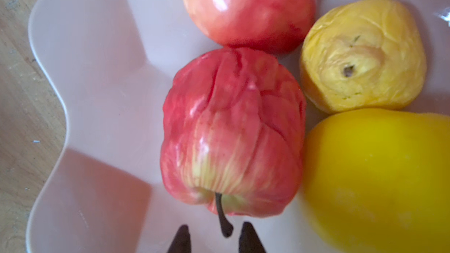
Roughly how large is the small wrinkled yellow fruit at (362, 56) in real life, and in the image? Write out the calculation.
Real size ~ 4.5 cm
Edges: (358, 1), (366, 107)
Size in the image = sqrt((366 - 358)**2 + (107 - 1)**2) = 106 px
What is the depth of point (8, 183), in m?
0.18
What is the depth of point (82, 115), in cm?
12.6
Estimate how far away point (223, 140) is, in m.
0.08
